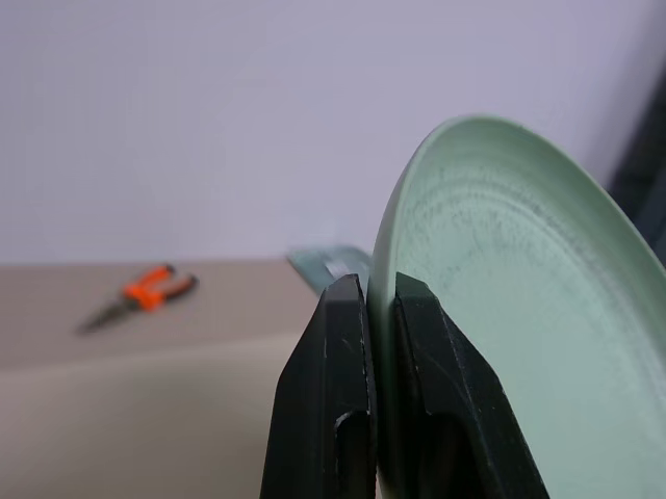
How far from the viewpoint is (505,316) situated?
152 mm

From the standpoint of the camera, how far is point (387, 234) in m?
0.09

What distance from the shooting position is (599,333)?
188mm

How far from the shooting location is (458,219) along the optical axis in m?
0.15

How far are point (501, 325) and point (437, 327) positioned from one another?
0.09 m

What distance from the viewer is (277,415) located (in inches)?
2.38

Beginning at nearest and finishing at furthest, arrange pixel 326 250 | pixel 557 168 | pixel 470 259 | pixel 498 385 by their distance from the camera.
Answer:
pixel 498 385
pixel 470 259
pixel 557 168
pixel 326 250

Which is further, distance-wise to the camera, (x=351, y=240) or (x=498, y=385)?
(x=351, y=240)

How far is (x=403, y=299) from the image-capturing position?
0.08 metres

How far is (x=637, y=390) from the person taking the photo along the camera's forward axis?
18.5 centimetres

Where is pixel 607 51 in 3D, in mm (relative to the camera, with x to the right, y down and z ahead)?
(564, -415, 837)

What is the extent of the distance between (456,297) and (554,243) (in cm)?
8.2

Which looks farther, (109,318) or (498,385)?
(109,318)

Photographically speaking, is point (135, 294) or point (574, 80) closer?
point (135, 294)

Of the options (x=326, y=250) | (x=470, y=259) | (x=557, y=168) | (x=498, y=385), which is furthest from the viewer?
(x=326, y=250)

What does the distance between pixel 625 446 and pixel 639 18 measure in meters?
1.03

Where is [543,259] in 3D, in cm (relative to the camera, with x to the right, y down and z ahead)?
(9.4, 0.4, 18.2)

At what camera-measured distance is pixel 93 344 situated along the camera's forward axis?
0.40 metres

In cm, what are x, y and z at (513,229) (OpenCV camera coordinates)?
(7.7, -0.9, 17.5)

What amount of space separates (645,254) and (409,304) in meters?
0.19

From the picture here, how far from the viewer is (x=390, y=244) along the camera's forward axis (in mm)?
86

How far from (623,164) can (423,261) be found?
1.07m

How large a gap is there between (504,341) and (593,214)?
99mm
